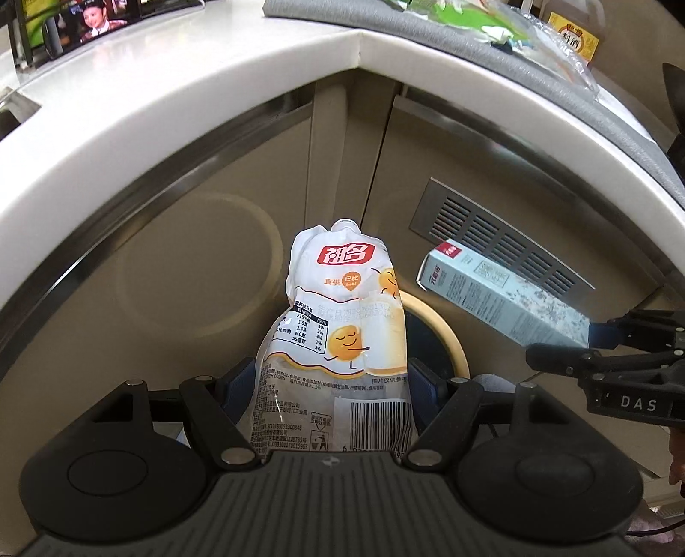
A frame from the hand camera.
Prompt: How far from the camera would you say pixel 532,169 is? Answer in inches. Just the number.
Response: 9.5

Prompt: how far away is pixel 471,390 from the camera in this shot
Answer in inches. Just the number.
Response: 3.7

Prompt: Which has the lower depth value, pixel 514,302 or pixel 201,318?
Response: pixel 514,302

